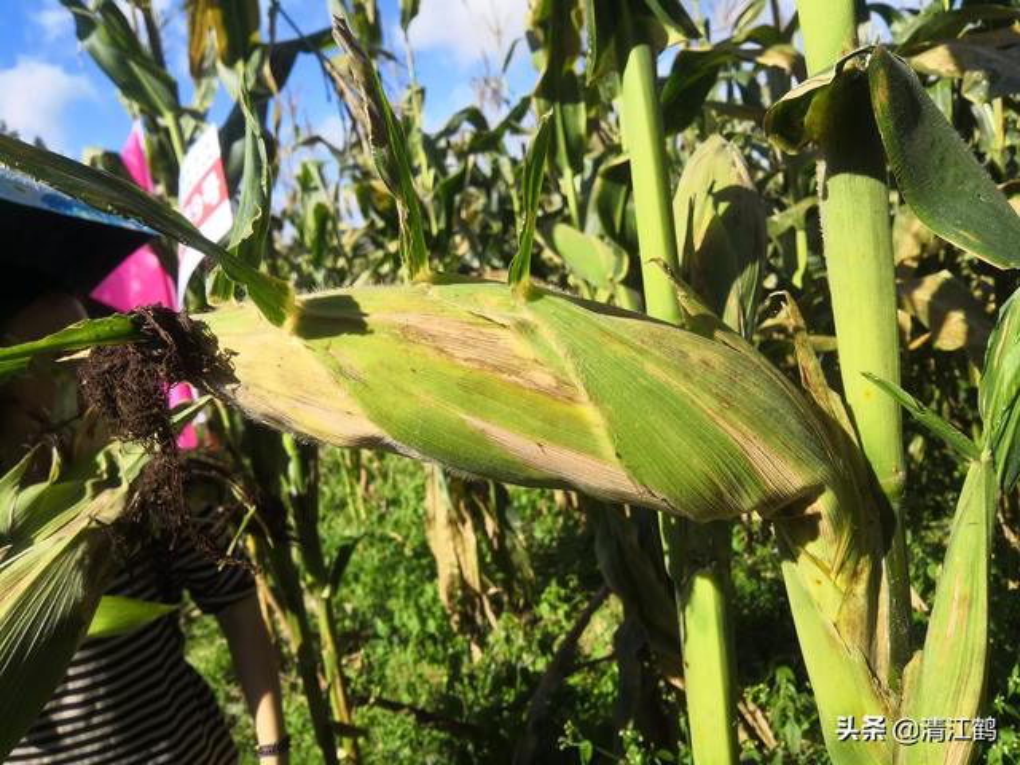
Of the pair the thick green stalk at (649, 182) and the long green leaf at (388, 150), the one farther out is the thick green stalk.
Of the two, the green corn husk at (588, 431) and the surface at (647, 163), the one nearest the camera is the green corn husk at (588, 431).
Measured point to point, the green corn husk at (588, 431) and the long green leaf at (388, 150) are 12.9 cm apart.
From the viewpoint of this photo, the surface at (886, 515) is 49.3 cm away.
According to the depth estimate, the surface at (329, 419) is 45.0 cm from the camera.
